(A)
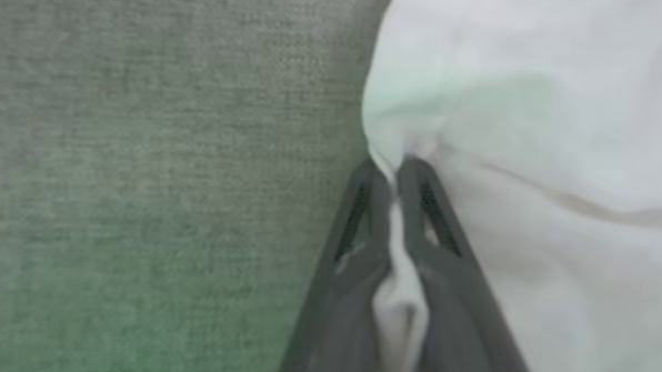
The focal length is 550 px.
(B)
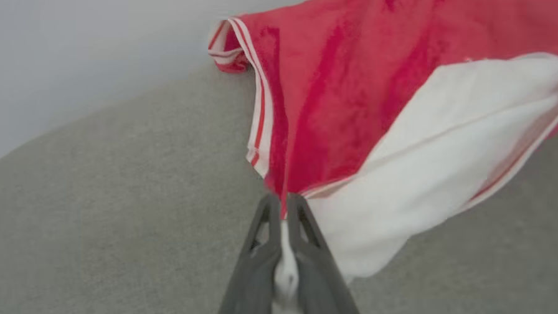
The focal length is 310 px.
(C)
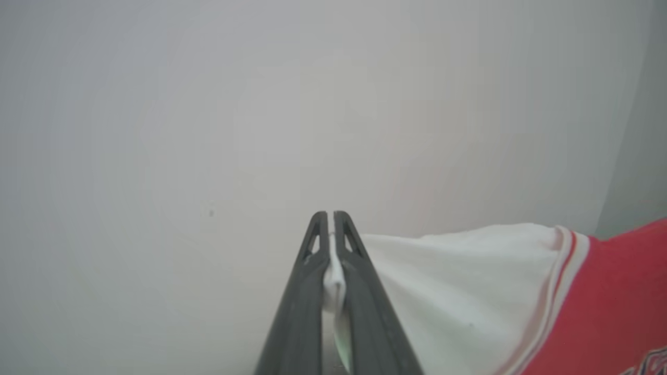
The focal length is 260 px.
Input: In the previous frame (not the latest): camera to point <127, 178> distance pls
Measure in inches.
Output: Close to 9.9 in.
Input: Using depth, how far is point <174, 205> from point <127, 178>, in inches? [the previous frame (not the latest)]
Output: Estimated: 2.0 in.
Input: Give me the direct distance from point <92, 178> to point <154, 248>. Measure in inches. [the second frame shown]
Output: It comes to 3.7 in.
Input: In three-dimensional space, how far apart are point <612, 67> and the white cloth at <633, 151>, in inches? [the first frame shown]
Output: Looks like 0.7 in.
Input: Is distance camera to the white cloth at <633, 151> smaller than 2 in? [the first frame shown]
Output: no
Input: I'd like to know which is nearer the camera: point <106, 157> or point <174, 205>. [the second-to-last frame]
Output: Point <174, 205> is closest.
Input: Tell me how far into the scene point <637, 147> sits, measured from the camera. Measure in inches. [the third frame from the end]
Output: Around 4.0 in.
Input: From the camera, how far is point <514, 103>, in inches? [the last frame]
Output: Its depth is about 16.6 in.
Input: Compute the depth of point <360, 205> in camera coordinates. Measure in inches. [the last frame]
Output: Roughly 16.8 in from the viewpoint.
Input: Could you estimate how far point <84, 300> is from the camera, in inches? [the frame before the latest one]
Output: That's 8.5 in.
